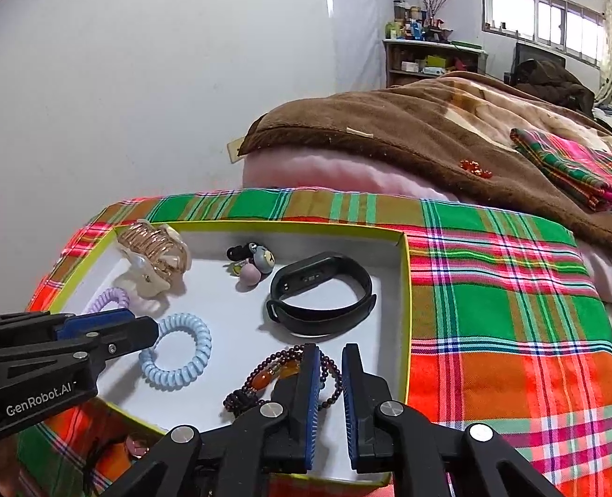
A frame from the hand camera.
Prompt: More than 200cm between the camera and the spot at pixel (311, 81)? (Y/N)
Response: N.

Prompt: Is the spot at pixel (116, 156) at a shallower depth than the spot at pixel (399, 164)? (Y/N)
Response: N.

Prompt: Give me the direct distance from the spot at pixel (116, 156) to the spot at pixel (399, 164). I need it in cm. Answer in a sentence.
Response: The 3D distance between the spot at pixel (116, 156) and the spot at pixel (399, 164) comes to 84.8cm.

